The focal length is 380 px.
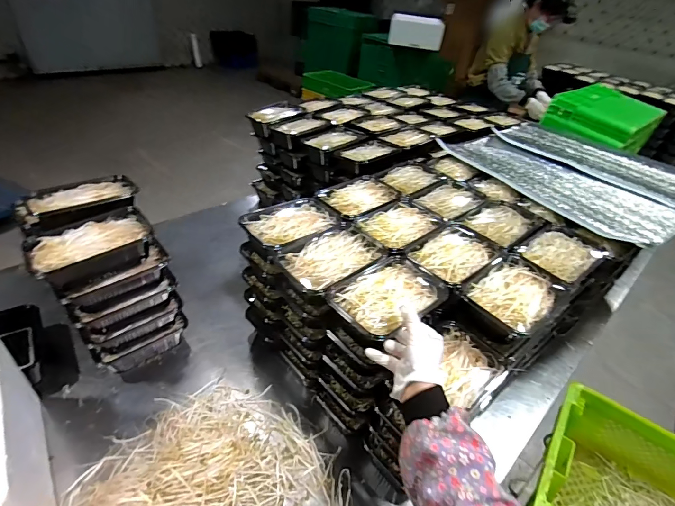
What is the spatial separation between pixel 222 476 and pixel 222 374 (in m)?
0.227

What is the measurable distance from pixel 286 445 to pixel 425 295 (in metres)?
0.377

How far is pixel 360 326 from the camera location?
54.5 cm

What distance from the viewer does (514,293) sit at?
0.611 metres

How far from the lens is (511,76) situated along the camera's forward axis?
215.9cm

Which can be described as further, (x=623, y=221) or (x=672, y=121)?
(x=672, y=121)

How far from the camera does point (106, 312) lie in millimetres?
680

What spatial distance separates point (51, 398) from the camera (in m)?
0.716

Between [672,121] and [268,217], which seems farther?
[672,121]

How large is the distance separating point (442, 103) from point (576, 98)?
1.716 ft

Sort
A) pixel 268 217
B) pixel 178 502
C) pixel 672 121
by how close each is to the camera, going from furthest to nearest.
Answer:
pixel 672 121 > pixel 268 217 > pixel 178 502

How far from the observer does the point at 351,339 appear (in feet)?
1.978

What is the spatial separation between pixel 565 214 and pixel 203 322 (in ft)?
2.858

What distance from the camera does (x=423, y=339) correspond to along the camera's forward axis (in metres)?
0.489

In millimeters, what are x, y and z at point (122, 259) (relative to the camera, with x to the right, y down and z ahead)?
(-374, 11, 652)

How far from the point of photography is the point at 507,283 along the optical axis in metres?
0.637

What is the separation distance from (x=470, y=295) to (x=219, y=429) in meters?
0.512

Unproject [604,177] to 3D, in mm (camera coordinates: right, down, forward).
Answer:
(721, -203, 1012)

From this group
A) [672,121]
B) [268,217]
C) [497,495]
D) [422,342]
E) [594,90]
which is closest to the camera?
[497,495]

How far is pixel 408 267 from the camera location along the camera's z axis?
650 millimetres

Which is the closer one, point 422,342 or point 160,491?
point 422,342

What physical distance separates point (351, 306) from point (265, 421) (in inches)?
12.50

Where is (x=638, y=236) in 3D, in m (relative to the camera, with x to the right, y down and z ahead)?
(0.641, -0.036, 0.799)
